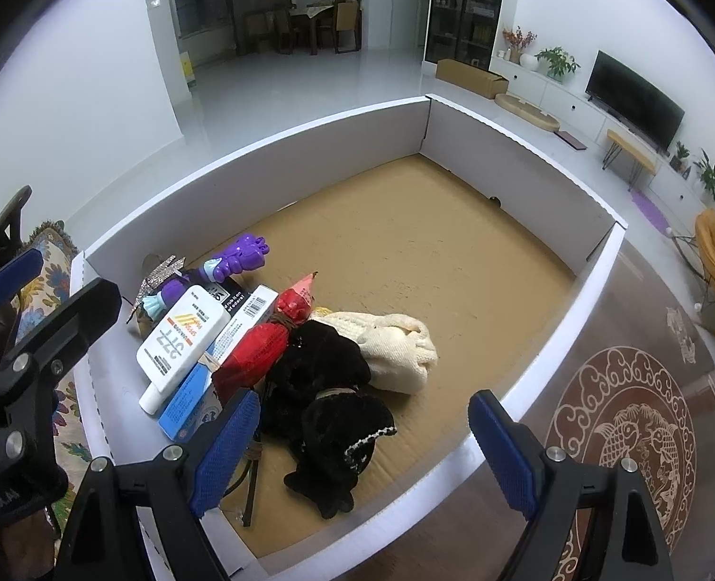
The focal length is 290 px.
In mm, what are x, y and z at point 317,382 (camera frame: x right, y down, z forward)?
(-24, 54, 165)

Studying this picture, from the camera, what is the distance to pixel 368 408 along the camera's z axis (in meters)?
0.142

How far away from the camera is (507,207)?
327 mm

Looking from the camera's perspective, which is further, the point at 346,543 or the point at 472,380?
the point at 472,380

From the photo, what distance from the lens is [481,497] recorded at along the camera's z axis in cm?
16.9

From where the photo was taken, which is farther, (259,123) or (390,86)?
(390,86)

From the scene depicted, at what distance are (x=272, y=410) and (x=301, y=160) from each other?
0.797ft

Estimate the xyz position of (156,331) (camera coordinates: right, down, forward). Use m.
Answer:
(-0.155, 0.028, 0.184)

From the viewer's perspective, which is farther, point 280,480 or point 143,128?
point 143,128

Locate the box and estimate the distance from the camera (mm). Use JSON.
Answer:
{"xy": [309, 144], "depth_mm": 275}

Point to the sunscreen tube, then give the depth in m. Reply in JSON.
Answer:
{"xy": [182, 340], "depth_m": 0.183}

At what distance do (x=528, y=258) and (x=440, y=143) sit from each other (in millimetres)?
196

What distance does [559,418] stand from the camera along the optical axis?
0.654ft

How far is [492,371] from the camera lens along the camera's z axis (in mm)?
222

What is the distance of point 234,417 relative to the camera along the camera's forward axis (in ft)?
0.288

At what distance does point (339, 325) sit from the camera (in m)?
0.203

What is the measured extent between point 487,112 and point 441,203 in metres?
2.102

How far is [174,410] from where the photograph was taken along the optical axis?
0.159 meters

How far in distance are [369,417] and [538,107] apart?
9.618 feet
